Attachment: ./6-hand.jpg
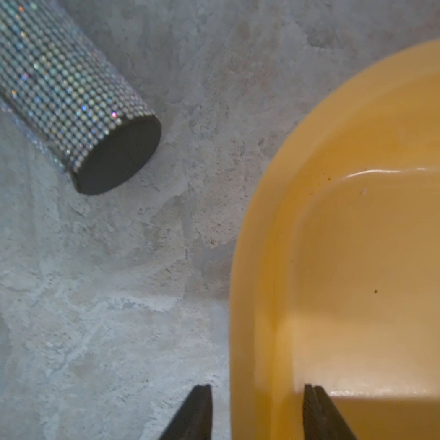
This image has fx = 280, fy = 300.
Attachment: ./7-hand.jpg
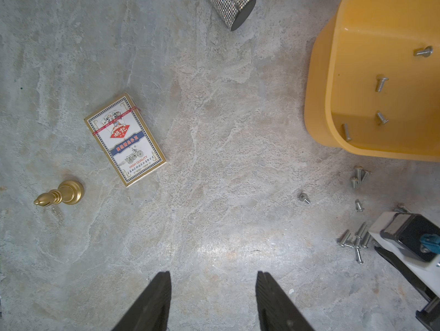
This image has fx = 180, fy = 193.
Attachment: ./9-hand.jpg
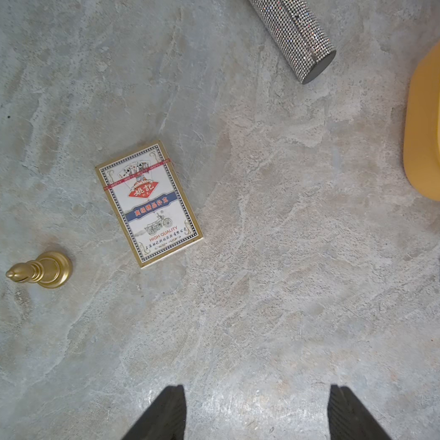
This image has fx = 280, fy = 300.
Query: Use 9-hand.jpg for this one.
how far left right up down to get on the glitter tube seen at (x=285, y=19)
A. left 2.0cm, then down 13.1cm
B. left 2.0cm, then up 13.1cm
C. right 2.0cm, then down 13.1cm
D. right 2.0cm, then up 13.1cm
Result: D
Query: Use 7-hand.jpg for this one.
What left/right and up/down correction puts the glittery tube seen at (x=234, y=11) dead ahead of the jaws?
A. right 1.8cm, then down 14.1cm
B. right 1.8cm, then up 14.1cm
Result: B
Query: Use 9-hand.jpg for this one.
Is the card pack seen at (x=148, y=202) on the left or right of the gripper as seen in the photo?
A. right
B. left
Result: B
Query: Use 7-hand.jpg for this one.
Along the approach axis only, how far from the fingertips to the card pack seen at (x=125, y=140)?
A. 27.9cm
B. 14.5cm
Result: B
